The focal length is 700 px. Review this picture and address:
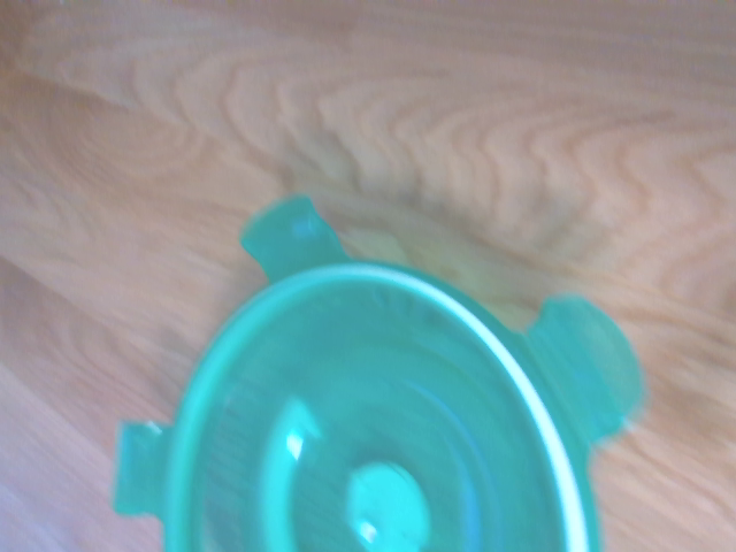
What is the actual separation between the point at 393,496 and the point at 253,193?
136 mm

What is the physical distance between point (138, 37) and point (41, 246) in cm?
11.9

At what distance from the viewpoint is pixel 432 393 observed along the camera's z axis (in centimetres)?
21.3

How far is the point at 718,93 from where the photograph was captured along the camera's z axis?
0.196m

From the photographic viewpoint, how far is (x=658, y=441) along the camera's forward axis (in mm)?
192

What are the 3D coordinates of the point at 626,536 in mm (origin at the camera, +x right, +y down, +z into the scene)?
(70, 73, 193)

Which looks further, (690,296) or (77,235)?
(77,235)

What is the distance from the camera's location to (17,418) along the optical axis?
35.9 centimetres

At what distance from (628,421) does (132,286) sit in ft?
0.735

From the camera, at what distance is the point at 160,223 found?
1.046 feet

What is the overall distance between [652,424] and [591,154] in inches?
3.18

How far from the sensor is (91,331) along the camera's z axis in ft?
1.101

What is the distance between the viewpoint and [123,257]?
33.0 cm

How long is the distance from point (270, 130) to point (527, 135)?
0.367ft

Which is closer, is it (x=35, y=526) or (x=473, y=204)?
(x=473, y=204)

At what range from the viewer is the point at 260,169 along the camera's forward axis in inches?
11.36

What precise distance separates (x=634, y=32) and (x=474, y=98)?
5.3cm

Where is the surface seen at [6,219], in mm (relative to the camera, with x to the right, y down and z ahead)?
(-201, -28, 391)

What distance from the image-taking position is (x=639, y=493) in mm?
193

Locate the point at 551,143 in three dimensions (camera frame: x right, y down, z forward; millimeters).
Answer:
(57, -40, 221)

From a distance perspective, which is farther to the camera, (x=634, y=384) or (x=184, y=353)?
(x=184, y=353)
